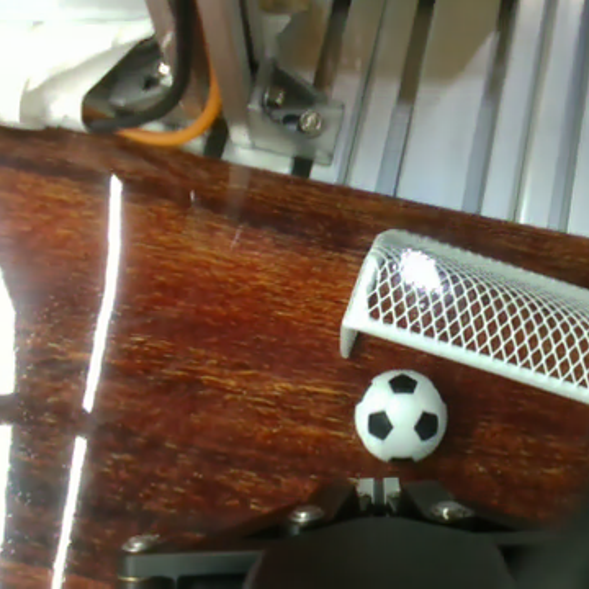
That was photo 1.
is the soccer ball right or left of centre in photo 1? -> right
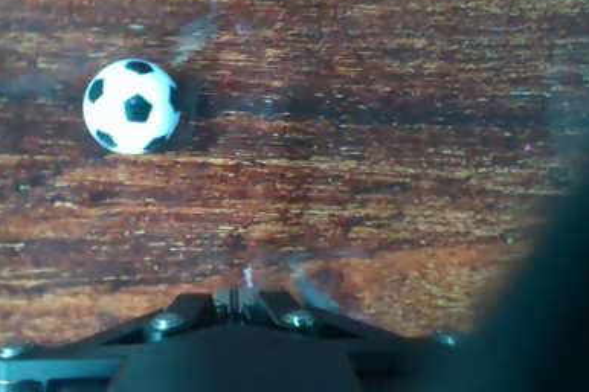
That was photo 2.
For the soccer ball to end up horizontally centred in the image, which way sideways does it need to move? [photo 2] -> right
